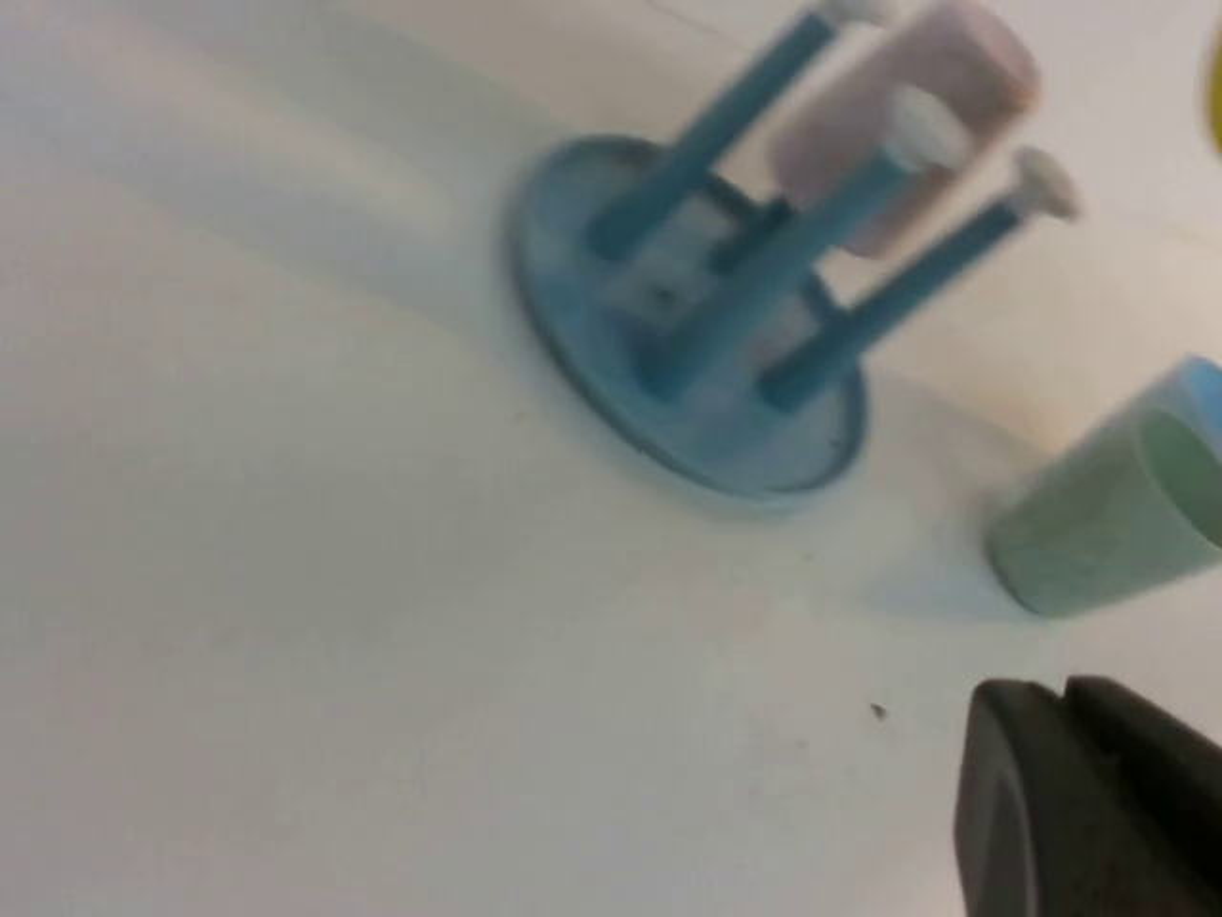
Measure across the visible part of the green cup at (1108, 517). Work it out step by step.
True span ≈ 6.7 cm
Edge pixels: (1072, 451), (1148, 588)
Span in the image = √((1148 − 1072)² + (588 − 451)²) = 157 px
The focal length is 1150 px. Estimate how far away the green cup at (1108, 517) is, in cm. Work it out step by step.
Distance from the camera = focal length × true span ÷ span in the image = 1150 × 6.7 ÷ 157 = 49.1 cm
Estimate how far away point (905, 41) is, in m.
0.442
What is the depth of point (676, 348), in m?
0.449
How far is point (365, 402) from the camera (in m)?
0.366
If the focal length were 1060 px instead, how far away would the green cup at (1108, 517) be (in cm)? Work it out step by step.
Distance from the camera = focal length × true span ÷ span in the image = 1060 × 6.7 ÷ 157 = 45.2 cm
